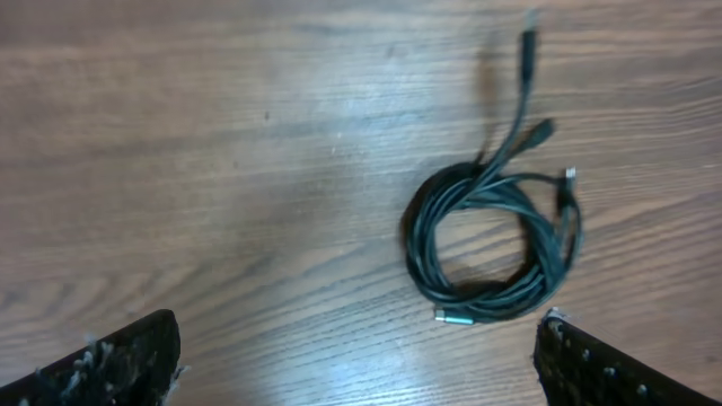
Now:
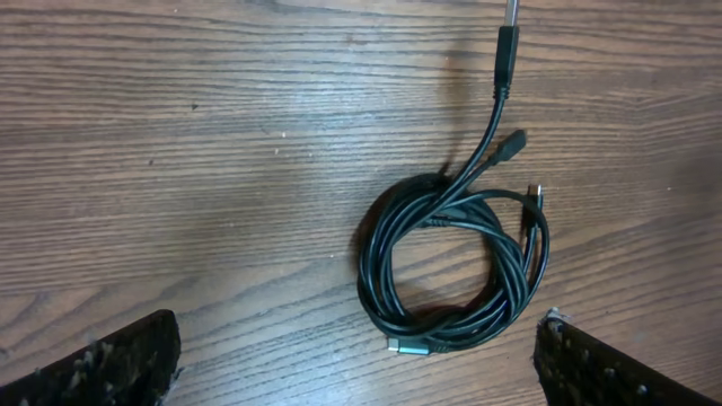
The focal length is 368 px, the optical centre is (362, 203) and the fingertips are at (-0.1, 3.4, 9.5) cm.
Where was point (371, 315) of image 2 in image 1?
[419, 287]
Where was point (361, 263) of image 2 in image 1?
[408, 242]
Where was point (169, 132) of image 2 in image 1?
[248, 139]
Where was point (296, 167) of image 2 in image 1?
[349, 163]
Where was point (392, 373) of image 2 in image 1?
[440, 342]
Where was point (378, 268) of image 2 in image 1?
[423, 247]
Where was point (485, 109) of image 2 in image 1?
[514, 103]
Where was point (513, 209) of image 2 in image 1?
[547, 191]
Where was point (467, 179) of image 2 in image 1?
[498, 165]
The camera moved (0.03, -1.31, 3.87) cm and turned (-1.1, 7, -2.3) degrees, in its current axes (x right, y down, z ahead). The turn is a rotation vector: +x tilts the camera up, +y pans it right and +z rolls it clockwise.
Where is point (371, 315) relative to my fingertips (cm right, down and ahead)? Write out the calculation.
In image 1: (419, 287)
Lens distortion: small
Without the rotation = (419, 287) rotated by (1.1, -7, 2.3) degrees = (370, 280)
Shift in y = 280 - 315 = -35 px
Pixels from centre = 280 - 203 = 77 px
Depth = (focal length × move down - pixels from centre × move ahead) / shift = (368 × (-1.31) - 77 × 3.87) / (-35) = (-482.08 - 297.99) / (-35) = -780.07 / (-35) = 22.3 cm
Right of the camera = (x - centre x) × depth / focal length = (371 - 362) × 22.3 / 368 = 0.5 cm
Down from the camera = (y - centre y) × depth / focal length = (315 - 203) × 22.3 / 368 = 6.8 cm
From the fingertips = (right, down, depth) - fingertips = (0.5, 6.8, 22.3) - (-0.1, 3.4, 9.5) = (0.6, 3.4, 12.8) cm
Between the fingers? no
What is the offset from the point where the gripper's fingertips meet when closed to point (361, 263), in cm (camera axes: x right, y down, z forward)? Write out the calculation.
In image 1: (408, 242)
Lens distortion: small
Without the rotation = (408, 242) rotated by (1.1, -7, 2.3) degrees = (361, 235)
Shift in y = 235 - 263 = -28 px
Pixels from centre = 235 - 203 = 32 px
Depth = (focal length × move down - pixels from centre × move ahead) / shift = (368 × (-1.31) - 32 × 3.87) / (-28) = (-482.08 - 123.84) / (-28) = -605.92 / (-28) = 21.6 cm
Right of the camera = (x - centre x) × depth / focal length = (361 - 362) × 21.6 / 368 = -0.1 cm
Down from the camera = (y - centre y) × depth / focal length = (263 - 203) × 21.6 / 368 = 3.5 cm
From the fingertips = (right, down, depth) - fingertips = (-0.1, 3.5, 21.6) - (-0.1, 3.4, 9.5) = (0.0, 0.1, 12.1) cm
Between the fingers? no
